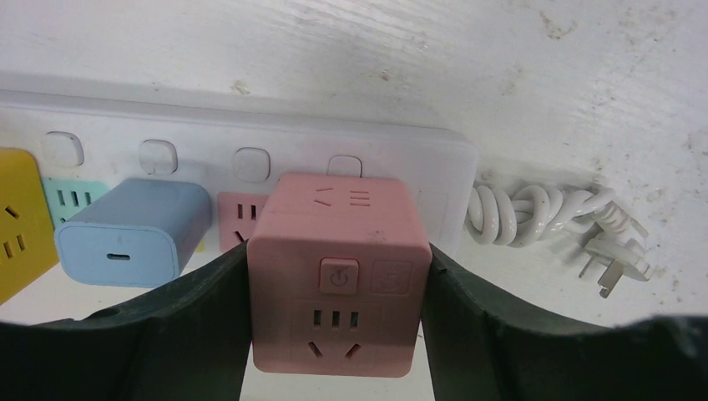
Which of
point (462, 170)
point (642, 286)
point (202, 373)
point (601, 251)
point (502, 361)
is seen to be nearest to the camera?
point (502, 361)

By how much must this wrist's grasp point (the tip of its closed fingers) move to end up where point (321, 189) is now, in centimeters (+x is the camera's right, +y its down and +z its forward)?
(-0.8, -2.4, 0.4)

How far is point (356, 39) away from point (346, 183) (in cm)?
7.0

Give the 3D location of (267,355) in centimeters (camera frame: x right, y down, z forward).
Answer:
(-3.0, 5.4, 12.9)

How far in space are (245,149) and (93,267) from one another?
7.7 centimetres

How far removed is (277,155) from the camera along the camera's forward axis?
0.545ft

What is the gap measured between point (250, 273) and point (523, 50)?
0.162m

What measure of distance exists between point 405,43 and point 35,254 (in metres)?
0.200

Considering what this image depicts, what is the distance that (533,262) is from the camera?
0.222m

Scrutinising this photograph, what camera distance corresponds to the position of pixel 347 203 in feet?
0.467

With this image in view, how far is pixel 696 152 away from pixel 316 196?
0.210 metres

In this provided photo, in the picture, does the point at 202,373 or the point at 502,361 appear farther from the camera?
the point at 202,373

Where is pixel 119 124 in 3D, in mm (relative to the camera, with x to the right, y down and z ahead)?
(-104, -36, 161)

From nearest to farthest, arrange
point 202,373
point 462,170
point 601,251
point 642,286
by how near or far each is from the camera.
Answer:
1. point 202,373
2. point 462,170
3. point 601,251
4. point 642,286

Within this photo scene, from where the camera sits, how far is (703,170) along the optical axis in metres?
0.199

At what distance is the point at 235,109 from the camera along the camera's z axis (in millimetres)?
184

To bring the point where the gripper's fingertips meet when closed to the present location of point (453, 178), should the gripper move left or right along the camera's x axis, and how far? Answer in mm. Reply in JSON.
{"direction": "right", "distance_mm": 54}

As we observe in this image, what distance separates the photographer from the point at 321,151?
0.166 metres

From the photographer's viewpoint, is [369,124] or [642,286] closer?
[369,124]

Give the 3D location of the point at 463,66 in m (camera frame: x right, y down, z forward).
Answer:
(0.055, -0.068, 0.177)

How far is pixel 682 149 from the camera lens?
19.5cm

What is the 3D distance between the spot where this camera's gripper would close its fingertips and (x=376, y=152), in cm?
4.7

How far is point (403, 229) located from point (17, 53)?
0.201 metres

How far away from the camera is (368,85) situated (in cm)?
18.0

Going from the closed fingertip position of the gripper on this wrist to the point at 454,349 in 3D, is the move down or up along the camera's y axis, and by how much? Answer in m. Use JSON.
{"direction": "down", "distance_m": 0.019}

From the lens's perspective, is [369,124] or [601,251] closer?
[369,124]

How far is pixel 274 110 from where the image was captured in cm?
18.4
